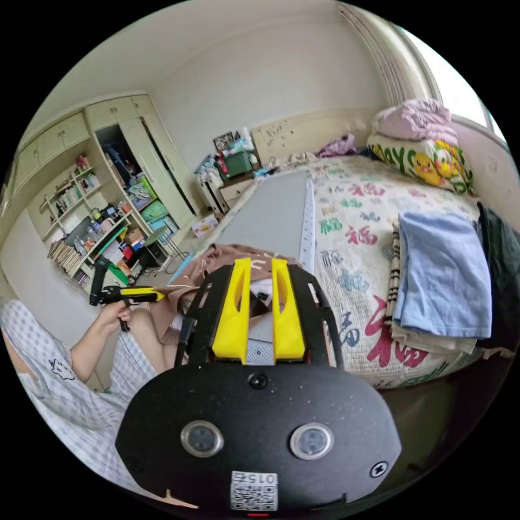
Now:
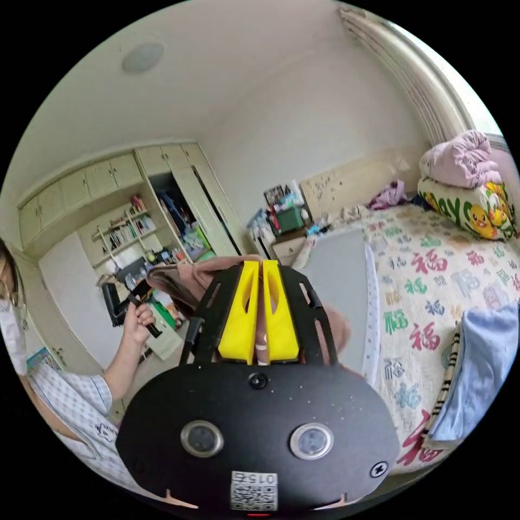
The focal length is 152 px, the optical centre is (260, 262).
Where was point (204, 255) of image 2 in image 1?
[151, 205]
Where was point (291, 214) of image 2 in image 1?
[239, 158]
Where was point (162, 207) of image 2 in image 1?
[107, 162]
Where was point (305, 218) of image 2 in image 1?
[254, 162]
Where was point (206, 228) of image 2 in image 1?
[152, 178]
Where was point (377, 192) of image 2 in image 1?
[327, 143]
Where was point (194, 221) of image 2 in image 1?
[140, 172]
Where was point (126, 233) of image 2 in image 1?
[71, 195]
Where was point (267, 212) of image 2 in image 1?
[216, 157]
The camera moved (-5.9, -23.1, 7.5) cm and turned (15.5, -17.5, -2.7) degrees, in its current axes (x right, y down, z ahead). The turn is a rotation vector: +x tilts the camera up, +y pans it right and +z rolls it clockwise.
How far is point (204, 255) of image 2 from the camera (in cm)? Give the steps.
Match in image 1: (151, 205)
Lens distortion: too large to triangulate
Depth by eye ≈ 256.5 cm
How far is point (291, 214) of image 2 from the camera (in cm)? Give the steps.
Match in image 1: (239, 158)
Lens distortion: too large to triangulate
Depth by eye ≈ 222.9 cm
